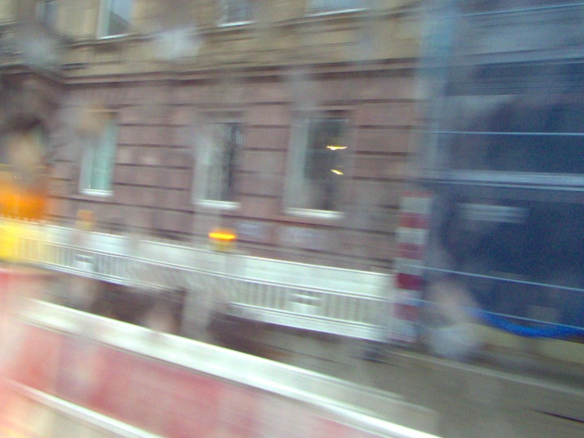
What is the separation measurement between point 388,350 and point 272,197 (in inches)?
149

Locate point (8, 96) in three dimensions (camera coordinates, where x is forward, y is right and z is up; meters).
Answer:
(12.03, -7.09, 2.98)

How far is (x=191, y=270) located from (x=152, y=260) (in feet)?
2.71

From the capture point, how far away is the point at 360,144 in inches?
364

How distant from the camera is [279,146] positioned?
32.0 ft

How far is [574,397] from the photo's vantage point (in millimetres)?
6316

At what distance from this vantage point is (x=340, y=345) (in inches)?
287

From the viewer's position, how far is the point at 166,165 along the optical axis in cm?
1077

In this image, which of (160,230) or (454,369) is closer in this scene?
(454,369)

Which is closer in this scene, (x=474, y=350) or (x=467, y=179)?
(x=467, y=179)

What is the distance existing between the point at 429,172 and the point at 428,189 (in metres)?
0.44

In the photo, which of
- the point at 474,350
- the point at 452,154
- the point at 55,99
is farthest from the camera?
the point at 55,99

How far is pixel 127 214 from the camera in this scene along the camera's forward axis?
432 inches

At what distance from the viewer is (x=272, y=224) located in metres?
9.78

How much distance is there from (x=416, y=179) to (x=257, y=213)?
9.54 feet

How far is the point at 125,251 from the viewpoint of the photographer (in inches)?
338

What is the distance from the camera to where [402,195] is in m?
8.86

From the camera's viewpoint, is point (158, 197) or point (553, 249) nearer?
point (553, 249)

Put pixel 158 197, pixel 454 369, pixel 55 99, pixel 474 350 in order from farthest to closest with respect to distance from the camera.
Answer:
pixel 55 99 > pixel 158 197 > pixel 474 350 > pixel 454 369

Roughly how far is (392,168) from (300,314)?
10.1 feet

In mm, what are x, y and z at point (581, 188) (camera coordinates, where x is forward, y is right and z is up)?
(6700, 3385, 334)

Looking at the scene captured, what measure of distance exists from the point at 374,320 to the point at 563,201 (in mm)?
3120

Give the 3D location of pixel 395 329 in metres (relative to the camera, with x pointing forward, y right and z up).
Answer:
(7.51, 1.44, -1.52)
